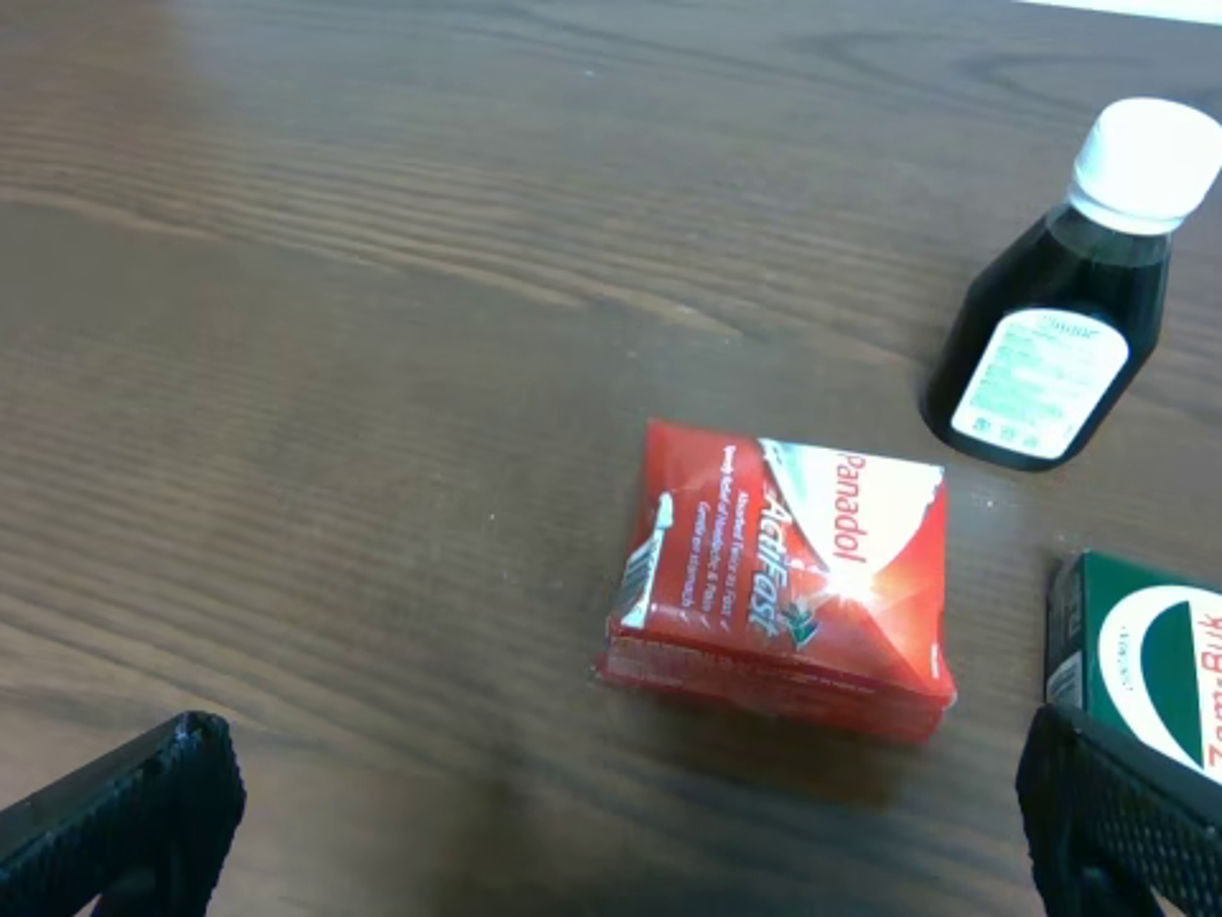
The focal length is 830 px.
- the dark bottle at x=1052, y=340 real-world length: 11 centimetres.
